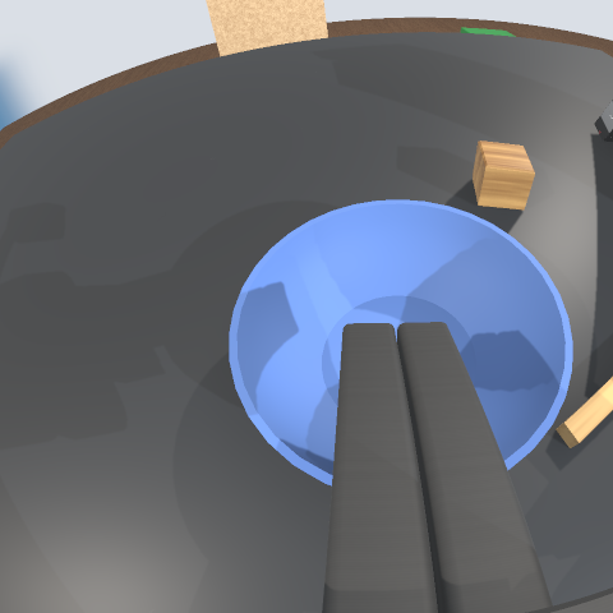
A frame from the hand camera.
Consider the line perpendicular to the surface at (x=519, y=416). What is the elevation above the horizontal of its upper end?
31 degrees

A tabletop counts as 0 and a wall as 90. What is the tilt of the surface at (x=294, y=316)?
47 degrees

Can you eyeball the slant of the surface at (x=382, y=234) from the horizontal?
61 degrees

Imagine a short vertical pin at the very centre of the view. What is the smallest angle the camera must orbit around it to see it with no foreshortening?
53 degrees

